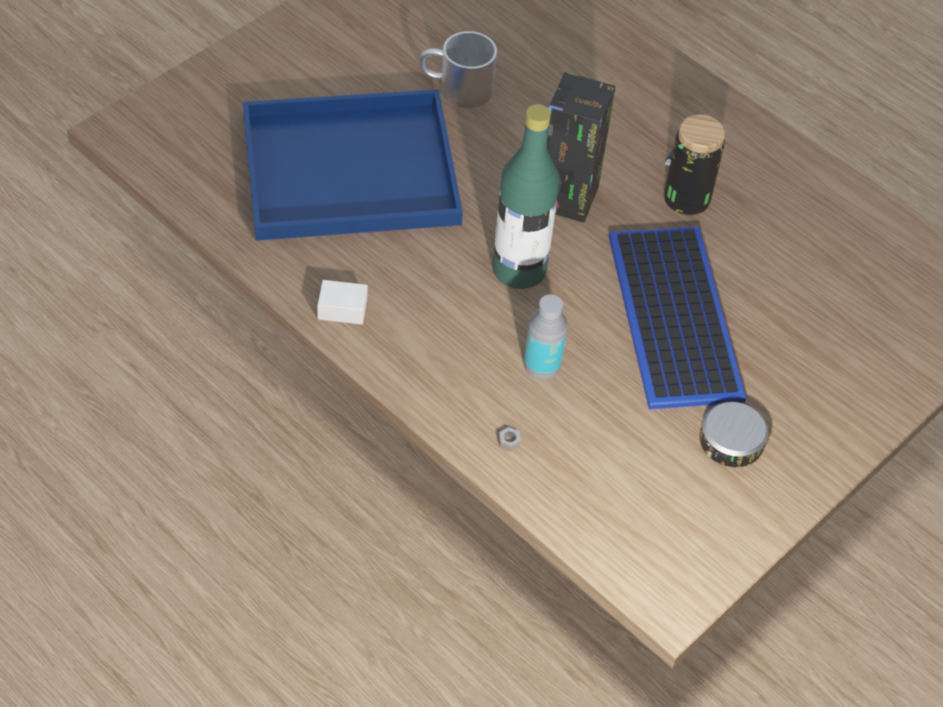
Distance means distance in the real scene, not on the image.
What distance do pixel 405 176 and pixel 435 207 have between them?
74mm

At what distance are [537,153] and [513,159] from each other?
4.2cm

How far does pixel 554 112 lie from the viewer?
2319mm

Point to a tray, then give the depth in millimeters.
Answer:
(350, 164), 2504 millimeters

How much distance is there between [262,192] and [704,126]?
2.064 feet

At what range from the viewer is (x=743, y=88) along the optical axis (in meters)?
3.58

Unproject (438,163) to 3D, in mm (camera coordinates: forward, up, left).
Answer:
(2516, 277, 47)

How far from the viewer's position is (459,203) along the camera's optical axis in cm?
243.8

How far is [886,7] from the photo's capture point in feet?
12.32

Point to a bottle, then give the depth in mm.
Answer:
(526, 207), 2253 mm

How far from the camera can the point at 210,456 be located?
2952 mm

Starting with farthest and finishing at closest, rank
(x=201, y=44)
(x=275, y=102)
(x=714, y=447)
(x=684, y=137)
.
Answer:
(x=201, y=44)
(x=275, y=102)
(x=684, y=137)
(x=714, y=447)

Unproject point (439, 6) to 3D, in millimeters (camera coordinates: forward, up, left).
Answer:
(2725, 546, 50)

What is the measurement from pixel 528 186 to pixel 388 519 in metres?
0.86

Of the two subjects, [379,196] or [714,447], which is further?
[379,196]

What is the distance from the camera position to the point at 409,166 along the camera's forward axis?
2508mm

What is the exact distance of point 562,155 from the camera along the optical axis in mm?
2376

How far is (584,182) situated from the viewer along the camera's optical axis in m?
2.40
